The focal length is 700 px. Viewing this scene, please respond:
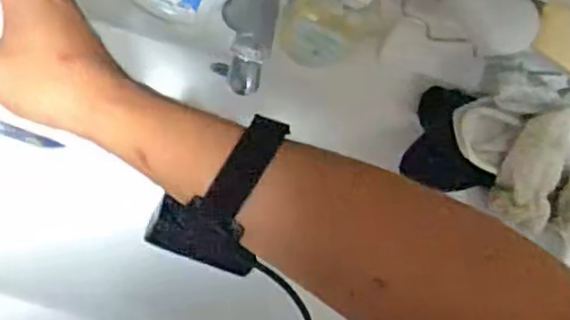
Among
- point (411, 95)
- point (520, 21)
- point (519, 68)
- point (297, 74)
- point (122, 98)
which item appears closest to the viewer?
point (122, 98)

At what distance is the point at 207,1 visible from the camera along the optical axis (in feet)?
2.31

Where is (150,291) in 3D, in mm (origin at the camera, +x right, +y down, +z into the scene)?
(-147, 143, 762)

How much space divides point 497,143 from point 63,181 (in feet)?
1.50

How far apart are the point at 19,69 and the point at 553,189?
21.94 inches

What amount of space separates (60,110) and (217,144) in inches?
3.66

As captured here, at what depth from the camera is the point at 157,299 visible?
76.2 cm

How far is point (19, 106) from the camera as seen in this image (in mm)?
391

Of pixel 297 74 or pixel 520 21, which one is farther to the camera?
pixel 297 74

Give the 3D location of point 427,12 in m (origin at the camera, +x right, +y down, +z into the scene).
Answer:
(0.129, -0.135, 0.648)

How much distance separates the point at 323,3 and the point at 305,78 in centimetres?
23.6

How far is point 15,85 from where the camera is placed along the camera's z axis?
15.37 inches

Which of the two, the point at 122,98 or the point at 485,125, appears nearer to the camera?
the point at 122,98

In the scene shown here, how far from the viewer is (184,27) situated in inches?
29.19

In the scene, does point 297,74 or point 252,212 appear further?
point 297,74

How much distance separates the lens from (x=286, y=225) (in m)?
0.40

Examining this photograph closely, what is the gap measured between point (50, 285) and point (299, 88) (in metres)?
0.39

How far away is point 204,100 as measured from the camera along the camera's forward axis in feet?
2.68

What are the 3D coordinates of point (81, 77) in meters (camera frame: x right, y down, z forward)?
(-0.115, -0.047, 0.387)

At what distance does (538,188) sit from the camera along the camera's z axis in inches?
28.54

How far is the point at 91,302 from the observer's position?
2.450 feet

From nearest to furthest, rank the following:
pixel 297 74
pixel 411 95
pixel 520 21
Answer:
pixel 520 21
pixel 411 95
pixel 297 74

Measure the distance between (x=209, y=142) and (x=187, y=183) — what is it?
0.03 m
